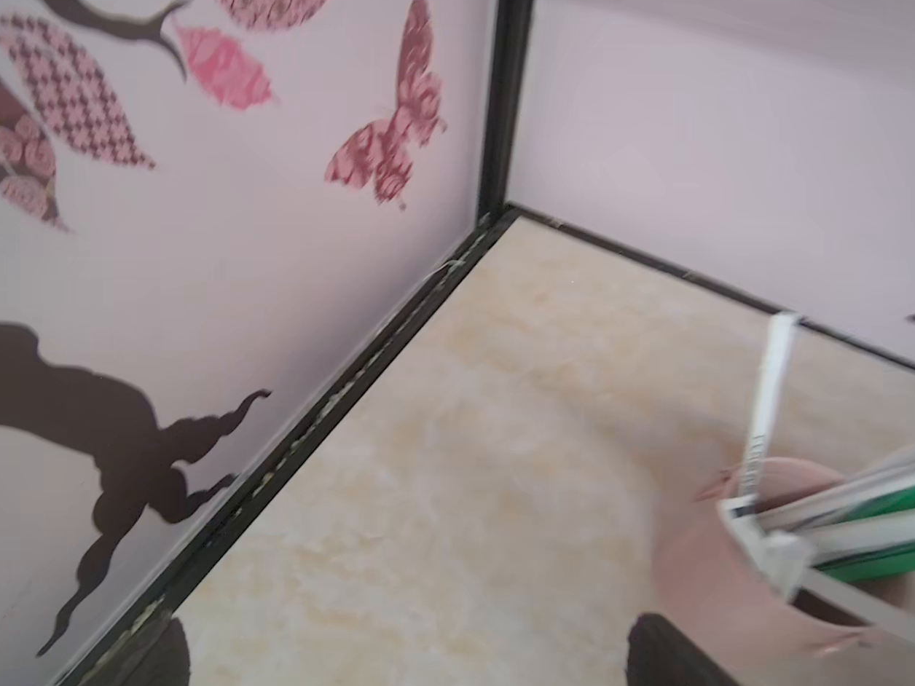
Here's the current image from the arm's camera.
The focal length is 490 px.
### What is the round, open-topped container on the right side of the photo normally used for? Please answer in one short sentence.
It is normally used for holding items upright or storing small objects.

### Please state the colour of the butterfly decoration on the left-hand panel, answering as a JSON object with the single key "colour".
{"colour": "pink"}

### How far apart sideways are the gripper tips and the spot near [693, 574], and in what direction? Use mm.
right: 196 mm

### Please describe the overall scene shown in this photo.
The photo looks down on a pale, marbled surface bordered by light-coloured panels with dark edging that meet at a corner. The left panel is decorated with a dark tree trunk, patterned leaves and a butterfly. On the right stands a container holding several long white items and something green, while the dark tips of what appears to be a gripper are visible along the bottom edge.

### Camera-to-spot near [693, 574] range? Use mm.
323 mm

